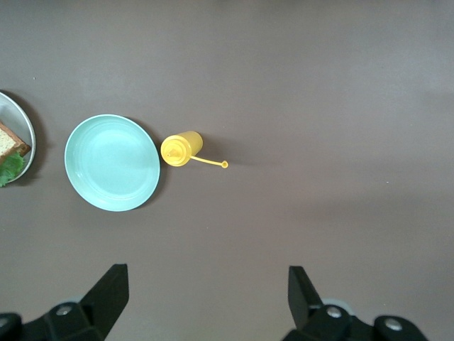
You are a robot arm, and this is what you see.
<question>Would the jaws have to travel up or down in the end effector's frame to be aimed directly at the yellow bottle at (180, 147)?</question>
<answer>up</answer>
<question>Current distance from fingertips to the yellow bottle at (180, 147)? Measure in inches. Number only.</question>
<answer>10.6</answer>
